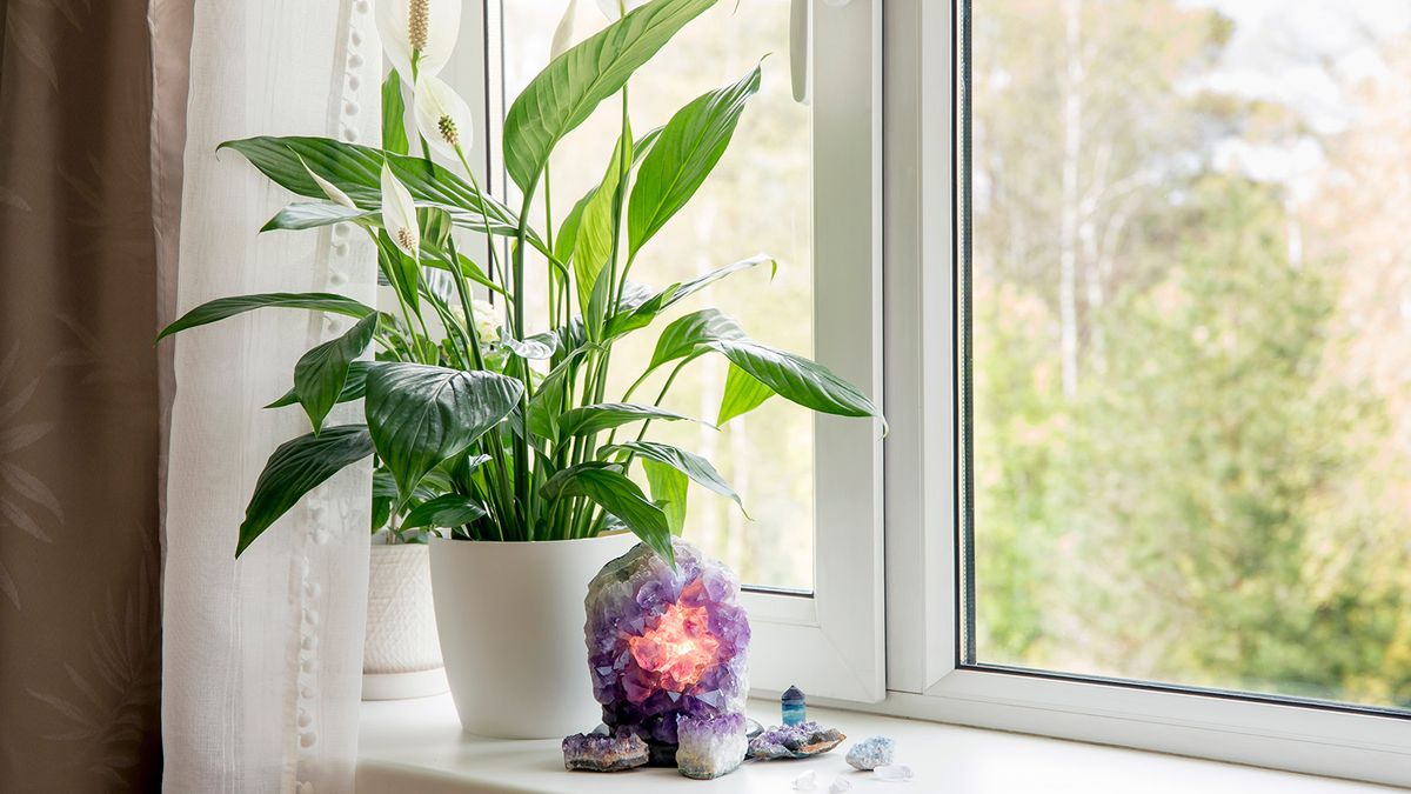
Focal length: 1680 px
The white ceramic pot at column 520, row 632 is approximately 0.15 metres in width.
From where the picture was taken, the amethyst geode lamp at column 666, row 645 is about 1.23 metres away.
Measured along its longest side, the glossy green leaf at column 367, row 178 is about 0.25 metres.
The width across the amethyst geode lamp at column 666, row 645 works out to 0.12 metres.
